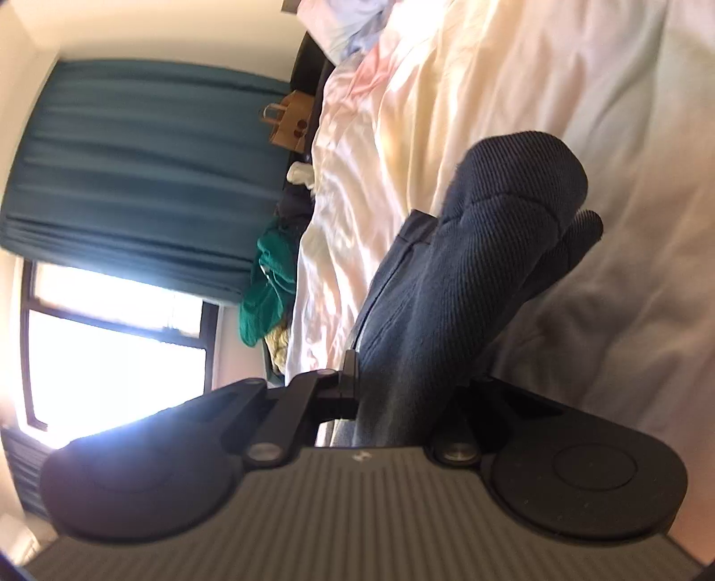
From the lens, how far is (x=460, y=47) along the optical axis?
0.853 ft

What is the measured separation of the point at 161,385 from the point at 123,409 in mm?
362

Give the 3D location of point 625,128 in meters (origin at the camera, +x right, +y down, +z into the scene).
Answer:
(0.135, -0.076, 0.118)

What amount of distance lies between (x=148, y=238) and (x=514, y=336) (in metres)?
1.80

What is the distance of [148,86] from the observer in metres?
1.43

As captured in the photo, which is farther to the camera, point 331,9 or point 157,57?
point 157,57

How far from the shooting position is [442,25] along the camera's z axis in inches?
11.74

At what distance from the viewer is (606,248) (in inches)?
5.02

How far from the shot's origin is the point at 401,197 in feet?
1.11

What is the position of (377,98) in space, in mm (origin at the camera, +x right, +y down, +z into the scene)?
(22, -274, 459)

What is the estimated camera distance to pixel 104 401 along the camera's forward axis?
156.0cm

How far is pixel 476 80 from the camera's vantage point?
9.42 inches

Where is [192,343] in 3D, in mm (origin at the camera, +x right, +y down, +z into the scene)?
(-999, 391, 1741)

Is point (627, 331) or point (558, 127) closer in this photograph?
point (627, 331)

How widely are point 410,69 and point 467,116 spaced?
0.595 ft

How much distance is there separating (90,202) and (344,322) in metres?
1.79

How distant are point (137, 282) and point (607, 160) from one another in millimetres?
1844

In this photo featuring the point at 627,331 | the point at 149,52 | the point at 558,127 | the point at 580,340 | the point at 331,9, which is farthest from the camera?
the point at 149,52

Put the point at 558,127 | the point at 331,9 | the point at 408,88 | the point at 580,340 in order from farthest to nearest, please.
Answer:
1. the point at 331,9
2. the point at 408,88
3. the point at 558,127
4. the point at 580,340

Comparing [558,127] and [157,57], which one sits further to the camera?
[157,57]

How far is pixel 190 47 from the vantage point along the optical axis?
1348mm

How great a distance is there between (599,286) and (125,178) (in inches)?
78.72

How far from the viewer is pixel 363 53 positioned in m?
0.56
